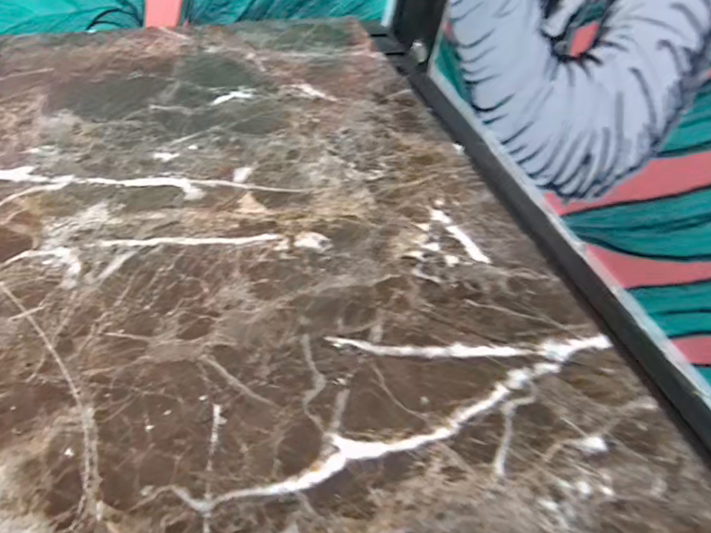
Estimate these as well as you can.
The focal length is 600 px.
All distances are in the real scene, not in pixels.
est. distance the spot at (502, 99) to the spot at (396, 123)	12 cm
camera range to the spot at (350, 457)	21 cm
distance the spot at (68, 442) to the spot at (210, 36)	29 cm
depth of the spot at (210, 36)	40 cm
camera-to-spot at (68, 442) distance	18 cm
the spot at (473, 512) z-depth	20 cm
